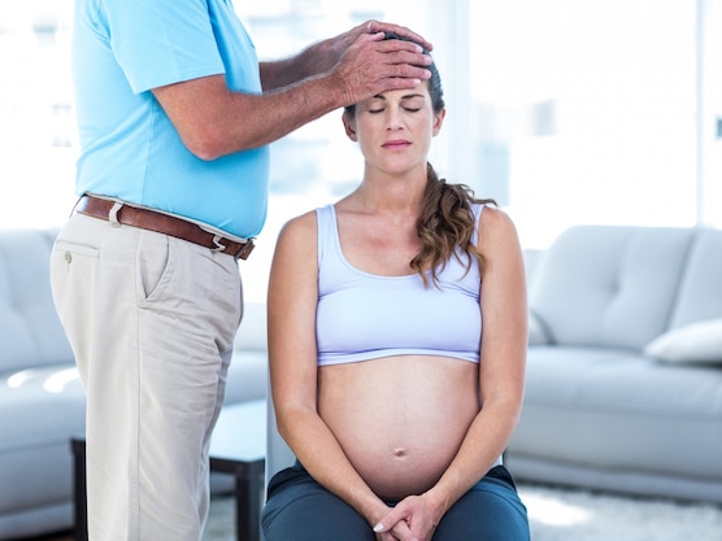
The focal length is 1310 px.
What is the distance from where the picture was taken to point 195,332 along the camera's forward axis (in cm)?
213

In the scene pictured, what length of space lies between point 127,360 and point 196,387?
4.8 inches

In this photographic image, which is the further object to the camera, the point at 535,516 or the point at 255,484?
the point at 535,516

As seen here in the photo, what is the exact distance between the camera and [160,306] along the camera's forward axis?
2107 mm

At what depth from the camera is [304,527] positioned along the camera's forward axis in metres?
2.02

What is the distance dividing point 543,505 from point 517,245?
1922 mm

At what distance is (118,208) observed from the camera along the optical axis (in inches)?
83.4

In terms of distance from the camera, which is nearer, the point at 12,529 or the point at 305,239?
the point at 305,239

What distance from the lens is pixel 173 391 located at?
2115mm

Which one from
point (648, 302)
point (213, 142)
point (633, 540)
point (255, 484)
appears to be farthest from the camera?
point (648, 302)

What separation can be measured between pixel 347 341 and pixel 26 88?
4466 mm

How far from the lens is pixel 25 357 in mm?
4262

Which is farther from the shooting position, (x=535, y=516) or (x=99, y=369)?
(x=535, y=516)

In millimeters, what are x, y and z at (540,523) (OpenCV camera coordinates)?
(531, 748, 3869)

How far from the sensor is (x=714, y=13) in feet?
17.5

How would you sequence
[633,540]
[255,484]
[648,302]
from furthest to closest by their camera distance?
[648,302] → [633,540] → [255,484]

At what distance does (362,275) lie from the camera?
2283 millimetres

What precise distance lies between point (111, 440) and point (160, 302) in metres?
0.26

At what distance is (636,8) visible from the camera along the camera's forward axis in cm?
550

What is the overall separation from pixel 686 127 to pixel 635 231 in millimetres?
872

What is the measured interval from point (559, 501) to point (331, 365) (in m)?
2.06

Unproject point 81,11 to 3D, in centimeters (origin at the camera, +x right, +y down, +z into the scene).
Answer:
(-46, -42, 214)

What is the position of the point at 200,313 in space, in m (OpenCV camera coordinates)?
(-0.26, 0.07, 2.13)
